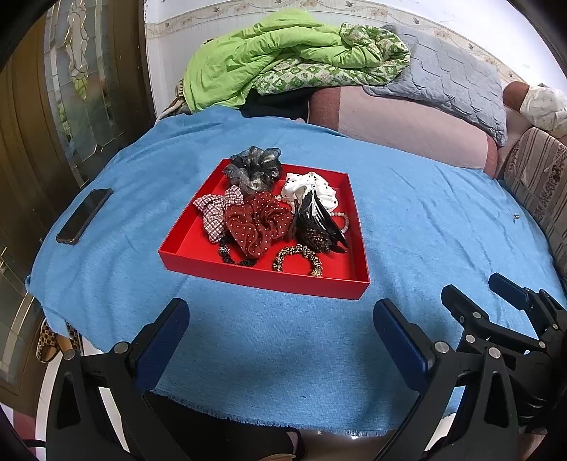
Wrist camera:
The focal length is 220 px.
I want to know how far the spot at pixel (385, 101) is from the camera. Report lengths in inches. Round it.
22
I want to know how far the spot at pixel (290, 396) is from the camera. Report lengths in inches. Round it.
6
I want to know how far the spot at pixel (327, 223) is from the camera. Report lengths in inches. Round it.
10
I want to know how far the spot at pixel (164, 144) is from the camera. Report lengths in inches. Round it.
19
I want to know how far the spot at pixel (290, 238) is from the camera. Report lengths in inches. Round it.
11
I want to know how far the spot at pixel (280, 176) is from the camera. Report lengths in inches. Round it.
14
